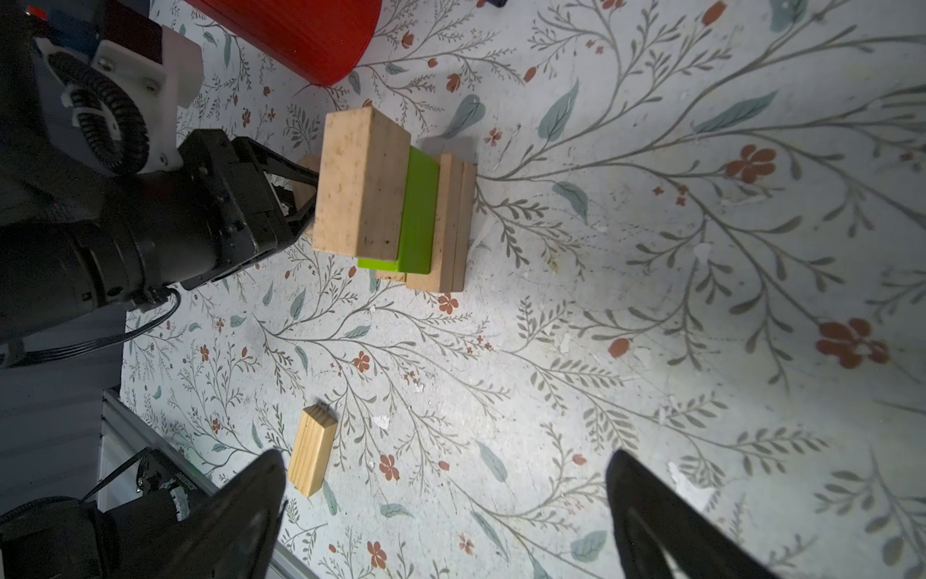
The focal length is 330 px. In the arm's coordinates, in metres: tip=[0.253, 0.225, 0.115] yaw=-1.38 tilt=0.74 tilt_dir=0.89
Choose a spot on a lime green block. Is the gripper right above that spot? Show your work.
Lime green block: pixel (416, 236)
Where the gripper would land: (537, 389)
Error right in the image: about -0.050 m
Error up in the image: about 0.079 m
Image right, in the arm's axes = (cos(yaw), sin(yaw)) = (cos(-1.38), sin(-1.38)) = (0.190, -0.982)
Image up, in the arm's axes = (-sin(yaw), cos(yaw)) = (0.982, 0.190)
Move = error right * image right + error up * image up = -0.050 * (0.190, -0.982) + 0.079 * (0.982, 0.190) = (0.068, 0.064) m
Target = tip + move = (0.253, 0.225) + (0.068, 0.064) = (0.321, 0.289) m
Length of the move = sqrt(0.068^2 + 0.064^2) = 0.093 m
Lined up (within 0.02 m)? 0.093 >= 0.02, so no
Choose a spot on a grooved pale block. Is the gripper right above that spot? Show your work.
Grooved pale block: pixel (316, 423)
Where the gripper would land: (537, 389)
Error right in the image: about -0.171 m
Error up in the image: about -0.041 m
Image right, in the arm's axes = (cos(yaw), sin(yaw)) = (cos(-1.38), sin(-1.38)) = (0.190, -0.982)
Image up, in the arm's axes = (-sin(yaw), cos(yaw)) = (0.982, 0.190)
Move = error right * image right + error up * image up = -0.171 * (0.190, -0.982) + (-0.041) * (0.982, 0.190) = (-0.073, 0.160) m
Target = tip + move = (0.253, 0.225) + (-0.073, 0.160) = (0.180, 0.385) m
Length of the move = sqrt((-0.073)^2 + 0.160^2) = 0.176 m
Lined up (within 0.02 m)? 0.176 >= 0.02, so no
